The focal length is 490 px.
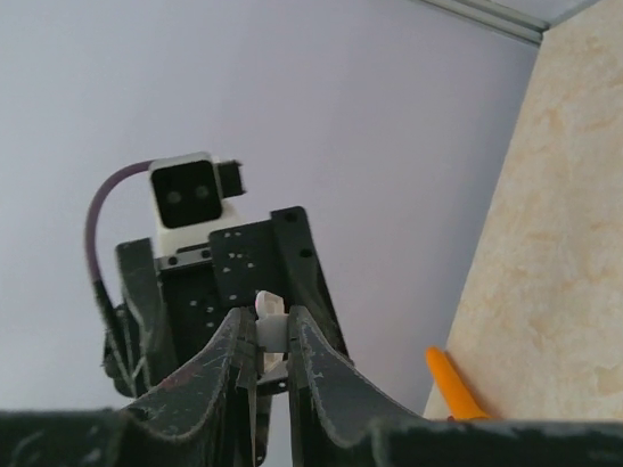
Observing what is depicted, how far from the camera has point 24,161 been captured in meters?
0.74

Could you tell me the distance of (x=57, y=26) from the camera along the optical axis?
2.417 feet

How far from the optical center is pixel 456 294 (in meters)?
0.85

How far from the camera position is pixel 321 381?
8.8 centimetres

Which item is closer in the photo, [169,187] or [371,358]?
[169,187]

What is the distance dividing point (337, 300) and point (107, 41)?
0.55m

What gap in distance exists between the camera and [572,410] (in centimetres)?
49.9

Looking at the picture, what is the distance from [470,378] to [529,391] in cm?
12.6

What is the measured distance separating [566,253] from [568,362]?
0.426 feet

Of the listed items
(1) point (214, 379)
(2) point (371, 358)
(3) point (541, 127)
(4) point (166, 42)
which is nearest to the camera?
(1) point (214, 379)

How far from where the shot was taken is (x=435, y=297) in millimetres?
849

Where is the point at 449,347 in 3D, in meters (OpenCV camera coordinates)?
(0.213, 0.179, 0.774)

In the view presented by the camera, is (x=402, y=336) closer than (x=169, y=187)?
No

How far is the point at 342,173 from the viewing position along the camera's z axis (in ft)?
2.68

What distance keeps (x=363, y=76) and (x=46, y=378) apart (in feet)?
2.32

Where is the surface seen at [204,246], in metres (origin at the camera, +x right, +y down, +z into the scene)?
(-0.067, 0.008, 0.303)

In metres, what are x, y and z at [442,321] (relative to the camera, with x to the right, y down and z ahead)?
(0.223, 0.152, 0.852)

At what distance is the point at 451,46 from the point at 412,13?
84mm

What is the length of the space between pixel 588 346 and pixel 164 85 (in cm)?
66.8

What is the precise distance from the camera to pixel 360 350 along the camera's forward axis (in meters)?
0.83

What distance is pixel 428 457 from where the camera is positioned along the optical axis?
3.2 centimetres

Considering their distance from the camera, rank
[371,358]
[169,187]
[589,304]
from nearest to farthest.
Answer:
[169,187], [589,304], [371,358]

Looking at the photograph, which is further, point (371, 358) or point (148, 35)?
point (371, 358)
